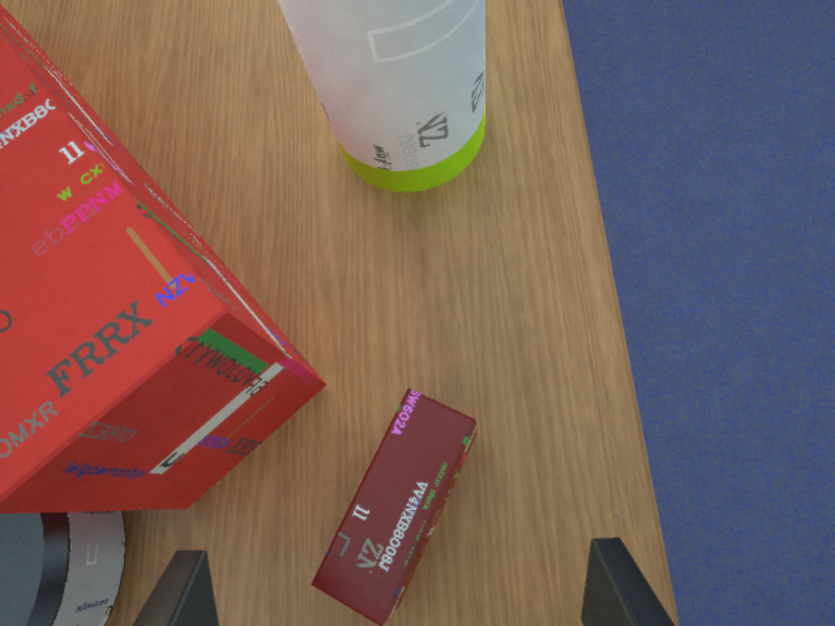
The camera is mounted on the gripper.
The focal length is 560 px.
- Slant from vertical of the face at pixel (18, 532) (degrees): 90°
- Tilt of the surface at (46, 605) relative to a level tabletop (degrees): 45°
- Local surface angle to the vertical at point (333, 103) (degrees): 1°
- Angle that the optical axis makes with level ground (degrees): 70°
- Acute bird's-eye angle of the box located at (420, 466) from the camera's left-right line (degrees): 64°
